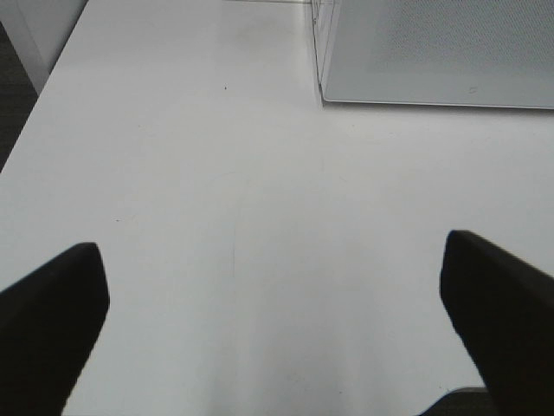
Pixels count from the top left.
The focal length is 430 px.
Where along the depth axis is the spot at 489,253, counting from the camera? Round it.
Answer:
10cm
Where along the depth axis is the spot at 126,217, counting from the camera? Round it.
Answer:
42cm
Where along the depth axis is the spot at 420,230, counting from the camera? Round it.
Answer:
42cm
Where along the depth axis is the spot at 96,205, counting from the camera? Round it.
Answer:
43cm
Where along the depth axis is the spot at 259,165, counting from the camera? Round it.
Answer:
47cm
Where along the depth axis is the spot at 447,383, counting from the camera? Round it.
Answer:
33cm
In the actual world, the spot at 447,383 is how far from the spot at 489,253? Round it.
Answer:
28cm
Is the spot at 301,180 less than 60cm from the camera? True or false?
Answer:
true
